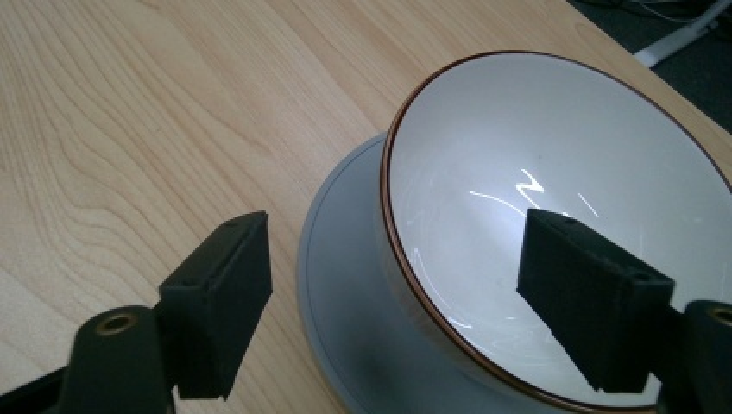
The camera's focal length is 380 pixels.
Let me know the depth of point [301, 311].
Options: 62 inches | 28 inches | 6 inches | 13 inches
6 inches
Let me know the depth of point [719, 218]. Roughly is fine.
5 inches
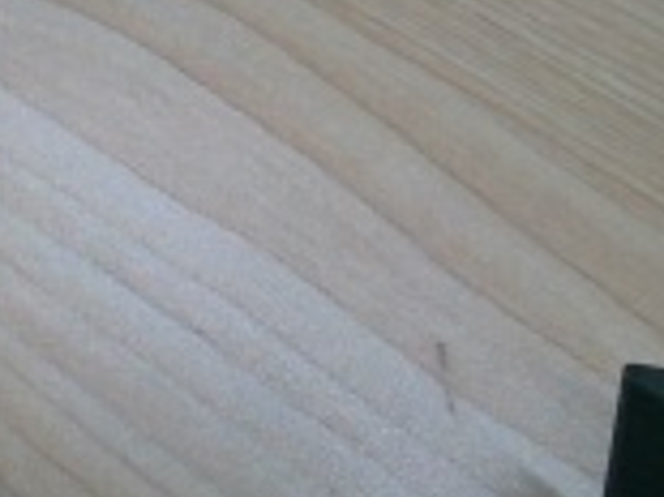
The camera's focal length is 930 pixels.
Let me know the depth of point [357, 280].
Options: 5 inches | 1 inch | 3 inches
5 inches
Let me know the depth of point [610, 319].
Options: 11 inches | 5 inches
5 inches
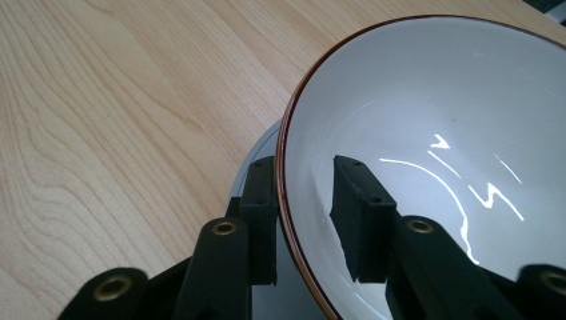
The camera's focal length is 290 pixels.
Let me know the depth of point [66, 230].
Options: 5 inches | 3 inches | 1 inch
5 inches
Let me know the depth of point [160, 143].
Options: 6 inches | 26 inches | 13 inches | 54 inches
6 inches
